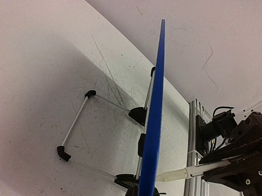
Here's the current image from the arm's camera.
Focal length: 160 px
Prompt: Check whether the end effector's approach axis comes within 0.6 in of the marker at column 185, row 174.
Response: no

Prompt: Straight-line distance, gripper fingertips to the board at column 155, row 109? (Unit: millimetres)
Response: around 56 mm

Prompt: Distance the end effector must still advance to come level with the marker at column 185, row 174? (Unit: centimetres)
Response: around 2.6 cm

